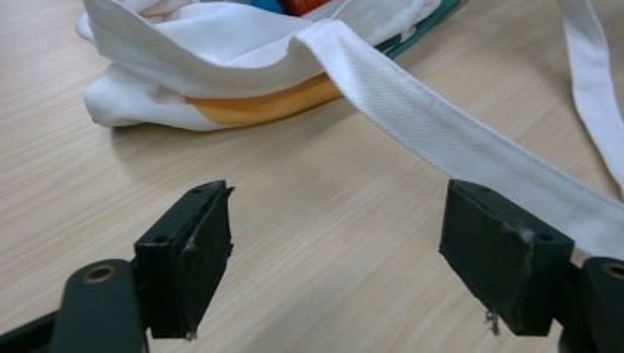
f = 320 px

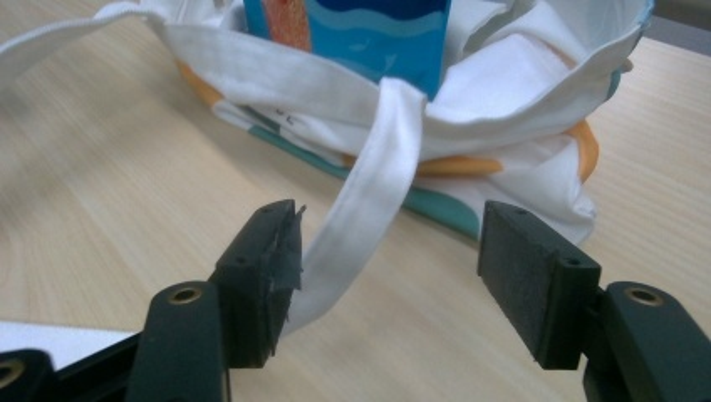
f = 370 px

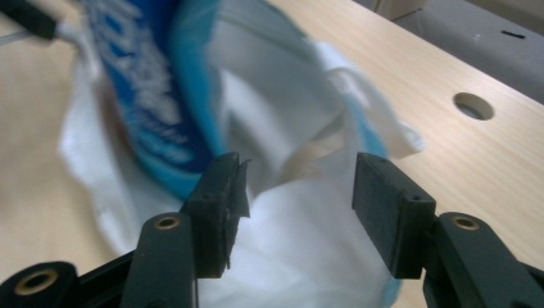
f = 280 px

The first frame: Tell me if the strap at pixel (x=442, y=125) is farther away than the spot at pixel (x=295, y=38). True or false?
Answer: false
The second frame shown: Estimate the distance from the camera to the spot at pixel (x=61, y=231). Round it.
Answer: 0.20 m
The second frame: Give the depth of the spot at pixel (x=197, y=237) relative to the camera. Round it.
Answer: 0.20 m
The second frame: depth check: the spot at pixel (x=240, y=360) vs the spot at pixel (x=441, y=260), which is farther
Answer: the spot at pixel (x=441, y=260)
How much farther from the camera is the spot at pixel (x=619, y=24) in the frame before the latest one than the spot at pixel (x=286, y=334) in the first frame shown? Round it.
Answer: 0.06 m
